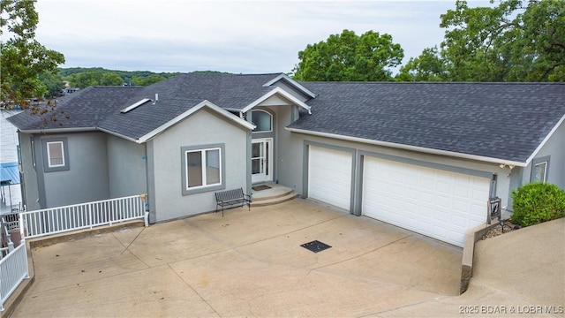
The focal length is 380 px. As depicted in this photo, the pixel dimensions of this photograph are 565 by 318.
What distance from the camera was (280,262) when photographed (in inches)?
386

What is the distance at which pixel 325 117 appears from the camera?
50.6 ft

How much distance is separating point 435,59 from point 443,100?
18944mm

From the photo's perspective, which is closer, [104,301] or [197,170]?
[104,301]

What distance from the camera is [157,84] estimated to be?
67.9ft

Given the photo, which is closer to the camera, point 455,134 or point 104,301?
point 104,301

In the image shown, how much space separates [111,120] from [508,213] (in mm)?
14058

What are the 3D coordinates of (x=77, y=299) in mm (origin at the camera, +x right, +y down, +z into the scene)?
(-4183, 2869, 7773)

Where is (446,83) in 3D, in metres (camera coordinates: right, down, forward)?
(6.26, -2.89, 14.59)

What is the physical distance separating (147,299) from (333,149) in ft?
28.4

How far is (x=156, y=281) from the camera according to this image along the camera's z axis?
28.6ft

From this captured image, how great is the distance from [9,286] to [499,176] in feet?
37.5

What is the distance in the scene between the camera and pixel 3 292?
727 centimetres

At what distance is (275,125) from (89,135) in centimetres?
757

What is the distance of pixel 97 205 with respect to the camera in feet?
38.2

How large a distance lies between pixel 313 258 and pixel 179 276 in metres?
3.45

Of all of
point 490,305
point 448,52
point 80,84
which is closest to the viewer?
point 490,305

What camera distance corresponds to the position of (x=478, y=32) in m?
21.9

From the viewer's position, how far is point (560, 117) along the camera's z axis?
10109mm

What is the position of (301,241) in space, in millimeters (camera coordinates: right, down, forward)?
(562, 2446, 11305)

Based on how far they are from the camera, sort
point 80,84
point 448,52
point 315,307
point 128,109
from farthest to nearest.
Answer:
point 80,84 > point 448,52 > point 128,109 > point 315,307

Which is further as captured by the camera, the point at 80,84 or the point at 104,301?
the point at 80,84

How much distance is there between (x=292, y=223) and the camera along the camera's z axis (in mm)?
12906
